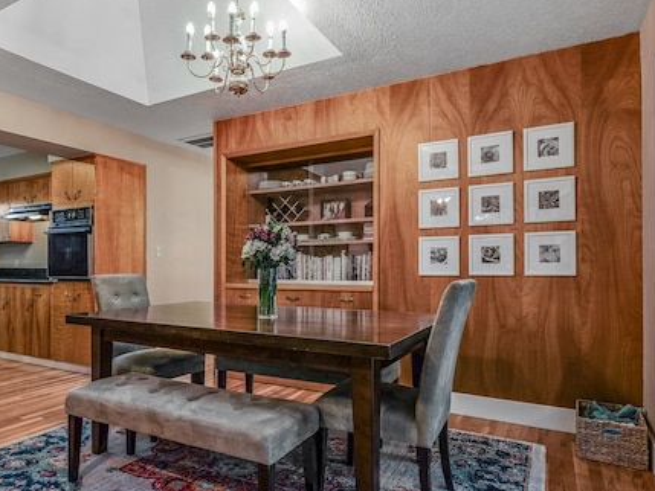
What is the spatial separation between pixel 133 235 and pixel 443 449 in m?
3.95

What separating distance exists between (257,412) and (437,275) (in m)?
2.10

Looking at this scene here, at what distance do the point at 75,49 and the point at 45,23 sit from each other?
276mm

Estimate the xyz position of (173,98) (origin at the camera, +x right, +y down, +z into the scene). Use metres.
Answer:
(-1.32, -1.25, 3.84)

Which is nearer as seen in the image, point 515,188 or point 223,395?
point 223,395

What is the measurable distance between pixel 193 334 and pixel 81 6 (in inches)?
108

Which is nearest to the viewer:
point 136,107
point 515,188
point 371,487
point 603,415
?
point 371,487

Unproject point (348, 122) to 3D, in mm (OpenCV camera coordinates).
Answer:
(160, -1018, 3913)

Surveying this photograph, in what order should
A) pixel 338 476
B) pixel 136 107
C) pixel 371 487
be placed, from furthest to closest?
pixel 136 107
pixel 338 476
pixel 371 487

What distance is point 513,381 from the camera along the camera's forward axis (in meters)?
3.26

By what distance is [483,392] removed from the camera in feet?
11.0

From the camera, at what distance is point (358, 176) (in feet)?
13.9

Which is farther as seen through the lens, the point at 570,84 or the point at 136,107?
the point at 136,107

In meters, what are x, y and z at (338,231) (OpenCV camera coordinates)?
(0.08, -0.13, 4.39)

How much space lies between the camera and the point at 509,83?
3384 mm

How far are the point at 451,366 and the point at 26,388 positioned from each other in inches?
145

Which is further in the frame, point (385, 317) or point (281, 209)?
point (281, 209)

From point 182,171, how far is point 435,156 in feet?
11.1

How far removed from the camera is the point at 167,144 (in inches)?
213

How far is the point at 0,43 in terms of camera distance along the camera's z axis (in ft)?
9.25

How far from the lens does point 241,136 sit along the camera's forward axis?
14.3 feet

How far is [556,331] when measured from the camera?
10.4ft

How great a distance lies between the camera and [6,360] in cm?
480
